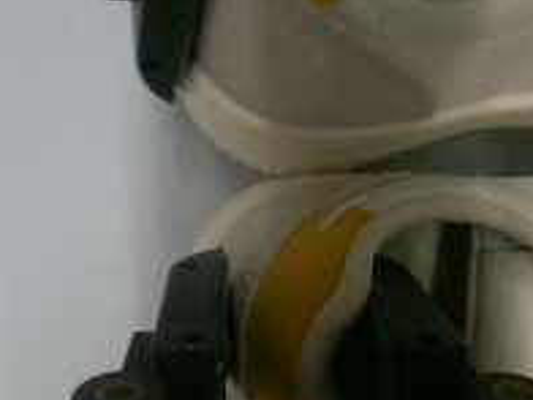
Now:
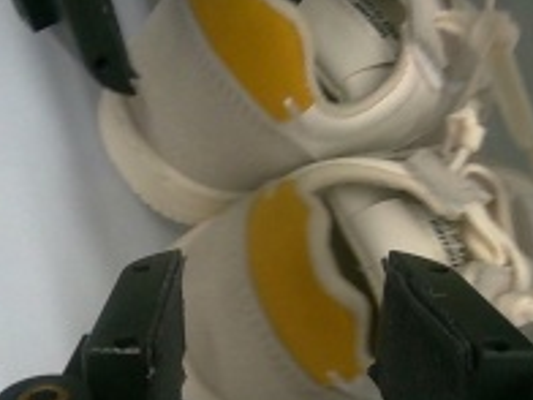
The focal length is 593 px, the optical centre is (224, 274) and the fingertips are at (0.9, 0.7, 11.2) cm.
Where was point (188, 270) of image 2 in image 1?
[234, 267]
